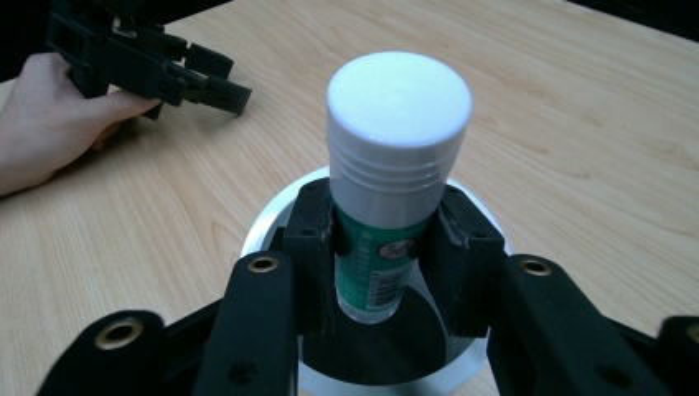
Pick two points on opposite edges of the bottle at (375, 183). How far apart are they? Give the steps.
Actual size: about 2.5 cm
Endpoints: (329, 169), (438, 203)
Size in pixels = sqrt((438 - 329)^2 + (203 - 169)^2) = 114 px
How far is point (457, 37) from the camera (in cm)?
38.2
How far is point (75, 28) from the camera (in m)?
0.227
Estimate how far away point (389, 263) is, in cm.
9.1
